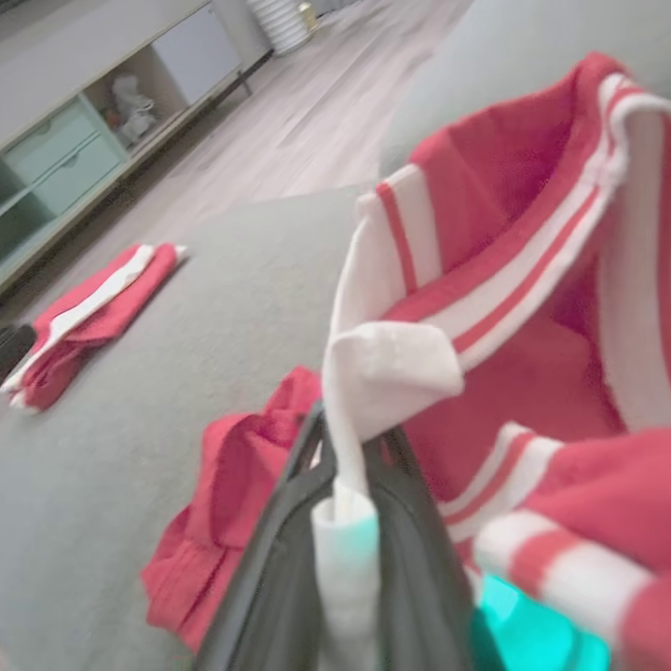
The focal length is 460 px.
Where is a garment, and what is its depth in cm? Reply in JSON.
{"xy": [90, 315], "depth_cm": 45.7}
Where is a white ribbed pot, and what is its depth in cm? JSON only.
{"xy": [285, 26], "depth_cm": 298.3}
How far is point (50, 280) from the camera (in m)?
2.003
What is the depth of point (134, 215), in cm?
210.3
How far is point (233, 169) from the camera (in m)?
1.928
